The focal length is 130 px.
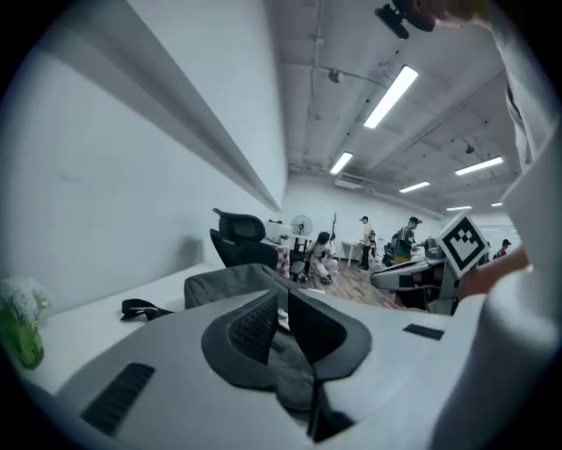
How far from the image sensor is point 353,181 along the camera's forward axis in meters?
4.239

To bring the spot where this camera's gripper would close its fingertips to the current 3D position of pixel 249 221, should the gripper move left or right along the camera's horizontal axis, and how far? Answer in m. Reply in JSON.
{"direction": "left", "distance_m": 0.166}

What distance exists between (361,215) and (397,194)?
6.016 ft

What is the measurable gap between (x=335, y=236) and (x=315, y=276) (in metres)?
2.338

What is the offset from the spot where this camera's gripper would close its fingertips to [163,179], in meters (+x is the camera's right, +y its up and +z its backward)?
(-0.540, 0.259, -0.356)

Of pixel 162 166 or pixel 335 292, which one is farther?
pixel 335 292

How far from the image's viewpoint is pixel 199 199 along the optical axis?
0.756 m

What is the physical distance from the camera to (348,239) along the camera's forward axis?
14.976ft

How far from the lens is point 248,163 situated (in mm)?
1062

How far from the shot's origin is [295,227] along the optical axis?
460.8 cm

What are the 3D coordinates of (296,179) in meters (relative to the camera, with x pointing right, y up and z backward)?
(0.572, 1.719, -4.844)

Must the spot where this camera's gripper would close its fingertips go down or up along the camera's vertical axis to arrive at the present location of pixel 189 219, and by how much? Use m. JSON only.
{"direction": "up", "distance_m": 0.088}

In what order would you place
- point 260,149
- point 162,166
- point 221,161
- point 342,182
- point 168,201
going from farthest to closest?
point 342,182
point 260,149
point 221,161
point 168,201
point 162,166

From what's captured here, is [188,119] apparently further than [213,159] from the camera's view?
No

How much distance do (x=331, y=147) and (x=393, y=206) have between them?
3753 millimetres

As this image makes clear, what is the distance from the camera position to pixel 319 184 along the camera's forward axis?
15.583 ft

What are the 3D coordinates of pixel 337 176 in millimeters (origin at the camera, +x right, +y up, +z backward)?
(2008, 1743, -4353)

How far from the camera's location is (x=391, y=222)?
4.449 meters

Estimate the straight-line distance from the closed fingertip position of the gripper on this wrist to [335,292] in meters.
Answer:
2.474

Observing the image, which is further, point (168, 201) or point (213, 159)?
point (213, 159)

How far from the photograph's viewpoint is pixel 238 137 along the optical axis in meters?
0.778

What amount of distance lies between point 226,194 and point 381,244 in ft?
17.691

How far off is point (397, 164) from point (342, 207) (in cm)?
238.4

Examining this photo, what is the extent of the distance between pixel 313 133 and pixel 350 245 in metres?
3.519

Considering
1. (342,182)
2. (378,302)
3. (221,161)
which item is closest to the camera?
(221,161)

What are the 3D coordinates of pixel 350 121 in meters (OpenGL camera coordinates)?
(1.463, 2.178, -2.179)

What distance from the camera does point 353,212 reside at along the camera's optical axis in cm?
459.2
